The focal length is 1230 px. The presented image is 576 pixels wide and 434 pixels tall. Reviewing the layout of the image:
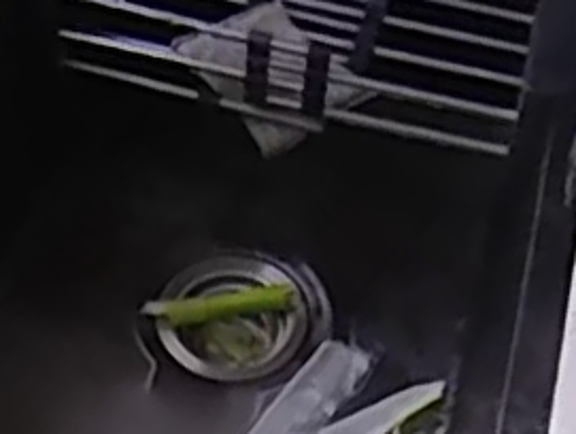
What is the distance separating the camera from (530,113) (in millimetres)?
808

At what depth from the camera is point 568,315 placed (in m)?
0.666

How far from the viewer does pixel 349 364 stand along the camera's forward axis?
2.944 feet

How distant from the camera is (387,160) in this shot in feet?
3.672

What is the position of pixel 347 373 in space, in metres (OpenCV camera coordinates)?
(0.043, 0.113, 0.894)

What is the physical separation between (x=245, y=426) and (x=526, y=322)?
0.276m

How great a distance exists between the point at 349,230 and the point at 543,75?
0.402m

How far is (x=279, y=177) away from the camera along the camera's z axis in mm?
1148

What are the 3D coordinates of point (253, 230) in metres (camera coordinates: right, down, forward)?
(-0.033, 0.013, 1.178)

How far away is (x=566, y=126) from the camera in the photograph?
0.773 metres

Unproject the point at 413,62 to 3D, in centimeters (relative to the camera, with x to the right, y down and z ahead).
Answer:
(9.5, -11.7, 92.7)

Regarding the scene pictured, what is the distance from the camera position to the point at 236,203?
1166 mm

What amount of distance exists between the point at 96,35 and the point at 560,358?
40.7 centimetres

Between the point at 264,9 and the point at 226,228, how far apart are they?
0.294m

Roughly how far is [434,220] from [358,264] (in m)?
0.087

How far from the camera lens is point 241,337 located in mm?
971

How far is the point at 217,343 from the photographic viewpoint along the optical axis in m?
0.971
